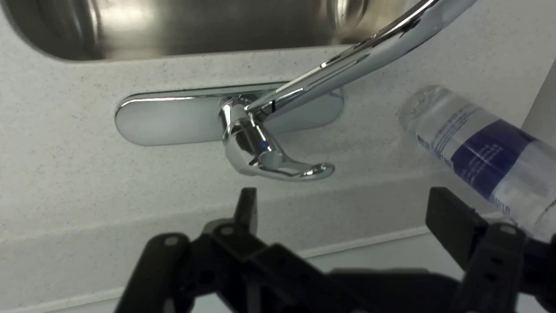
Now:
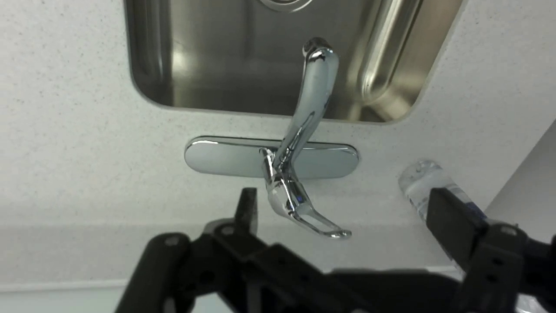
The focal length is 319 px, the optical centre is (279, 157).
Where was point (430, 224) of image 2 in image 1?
on the gripper
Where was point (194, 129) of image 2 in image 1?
[120, 87]
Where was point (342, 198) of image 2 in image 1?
[334, 154]
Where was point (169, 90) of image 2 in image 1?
[94, 56]
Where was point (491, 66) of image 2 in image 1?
out of view
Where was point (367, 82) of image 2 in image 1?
[341, 10]
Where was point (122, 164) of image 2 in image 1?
[40, 152]
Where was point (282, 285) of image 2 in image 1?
on the gripper
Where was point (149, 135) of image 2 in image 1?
[62, 105]
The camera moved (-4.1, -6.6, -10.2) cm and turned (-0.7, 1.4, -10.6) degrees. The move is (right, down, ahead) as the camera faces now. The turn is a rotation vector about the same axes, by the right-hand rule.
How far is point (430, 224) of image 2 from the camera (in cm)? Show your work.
In image 1: it moves with the camera, so can't triangulate
Depth: about 15.8 cm
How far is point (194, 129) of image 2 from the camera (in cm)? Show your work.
In image 1: (120, 87)
Lens distortion: small
Without the rotation = (120, 87) rotated by (0.7, -1.4, 10.6) degrees = (126, 53)
Shift in y = 53 - 129 = -76 px
Pixels from centre = 53 - 157 = -104 px
Depth = (focal length * move down - pixels from centre * move ahead) / shift = (319 * (-6.6) - (-104) * (-10.2)) / (-76) = (-2105.4 - 1060.8) / (-76) = -3166.2 / (-76) = 41.7 cm
